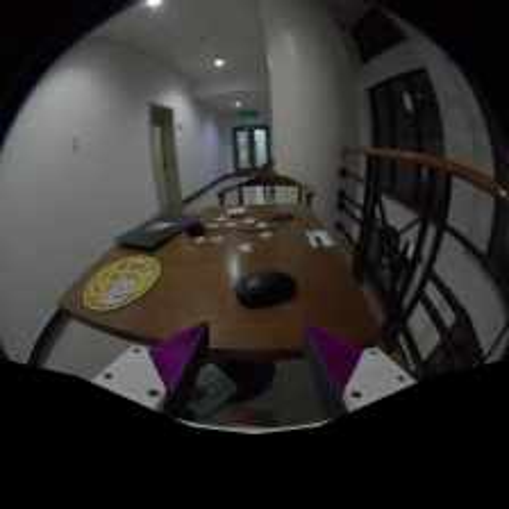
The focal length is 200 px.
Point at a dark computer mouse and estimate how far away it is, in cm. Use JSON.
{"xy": [266, 287], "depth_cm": 32.1}
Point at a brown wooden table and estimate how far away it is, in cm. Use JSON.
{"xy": [205, 307], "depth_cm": 32.2}
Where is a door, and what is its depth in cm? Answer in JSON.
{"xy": [248, 146], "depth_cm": 634.1}
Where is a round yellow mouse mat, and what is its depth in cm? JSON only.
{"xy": [121, 282], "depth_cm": 38.3}
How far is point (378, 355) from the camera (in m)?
0.09
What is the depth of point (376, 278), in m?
1.00
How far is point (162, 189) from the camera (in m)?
3.38
